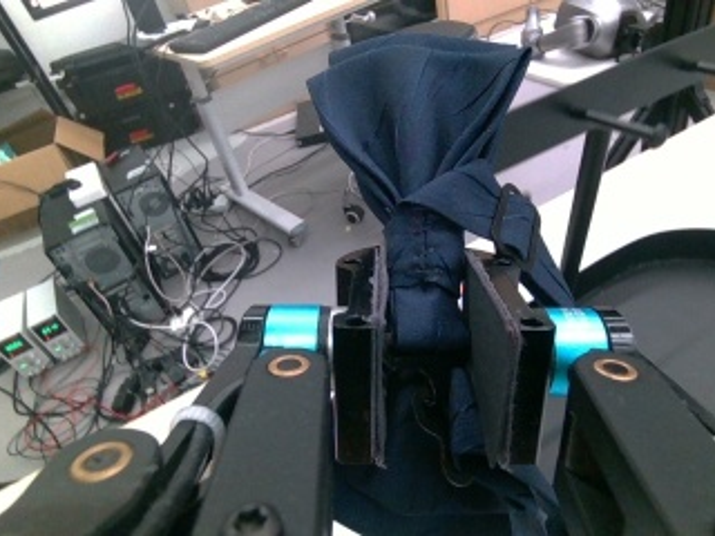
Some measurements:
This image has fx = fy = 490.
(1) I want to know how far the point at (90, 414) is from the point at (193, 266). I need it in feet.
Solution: 1.7 ft.
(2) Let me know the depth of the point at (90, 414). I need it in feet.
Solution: 4.2 ft.
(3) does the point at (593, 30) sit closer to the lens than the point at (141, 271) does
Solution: No.
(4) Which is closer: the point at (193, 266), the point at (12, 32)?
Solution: The point at (193, 266).
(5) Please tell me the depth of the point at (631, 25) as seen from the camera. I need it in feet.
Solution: 6.6 ft.
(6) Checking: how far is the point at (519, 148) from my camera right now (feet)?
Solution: 0.6 ft.
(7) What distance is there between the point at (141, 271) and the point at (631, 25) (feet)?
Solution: 7.1 ft.
